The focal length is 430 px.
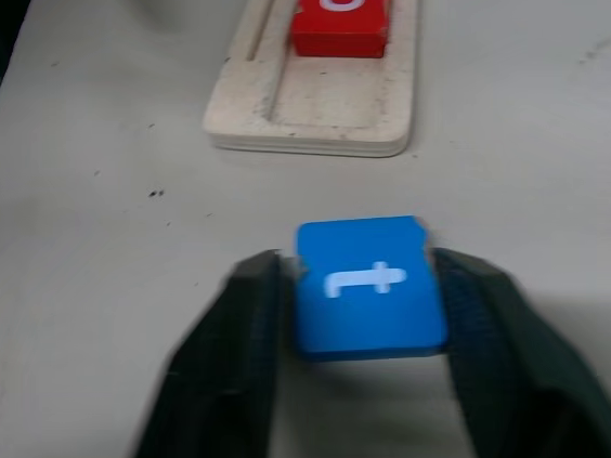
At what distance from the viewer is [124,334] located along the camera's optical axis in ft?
0.346

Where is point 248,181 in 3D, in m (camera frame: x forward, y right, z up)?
(0.124, -0.016, 0.014)

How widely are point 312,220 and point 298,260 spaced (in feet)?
0.066

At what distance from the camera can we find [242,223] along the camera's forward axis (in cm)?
11.8

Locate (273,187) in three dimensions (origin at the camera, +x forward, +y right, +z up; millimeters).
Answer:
(122, -9, 12)

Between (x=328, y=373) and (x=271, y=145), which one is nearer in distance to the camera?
(x=328, y=373)

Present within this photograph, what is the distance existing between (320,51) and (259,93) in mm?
26

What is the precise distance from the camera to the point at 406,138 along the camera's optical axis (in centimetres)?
12.1

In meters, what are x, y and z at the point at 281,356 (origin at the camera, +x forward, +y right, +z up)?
(0.101, -0.006, -0.030)

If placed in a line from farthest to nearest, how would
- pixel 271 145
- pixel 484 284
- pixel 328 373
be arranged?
pixel 271 145 → pixel 328 373 → pixel 484 284

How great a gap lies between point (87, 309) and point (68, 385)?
0.019m

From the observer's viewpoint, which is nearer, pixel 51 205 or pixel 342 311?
pixel 342 311

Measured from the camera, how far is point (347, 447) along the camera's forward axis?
8.7cm

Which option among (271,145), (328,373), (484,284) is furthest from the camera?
(271,145)

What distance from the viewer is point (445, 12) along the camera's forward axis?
14.9cm

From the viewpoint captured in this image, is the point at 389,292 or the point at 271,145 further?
the point at 271,145

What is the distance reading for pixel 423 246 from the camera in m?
0.096

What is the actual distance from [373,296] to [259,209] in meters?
0.043

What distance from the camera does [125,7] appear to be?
0.170 m

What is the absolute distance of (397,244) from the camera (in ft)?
0.319

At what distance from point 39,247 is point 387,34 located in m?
0.123

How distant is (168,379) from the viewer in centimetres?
6.3
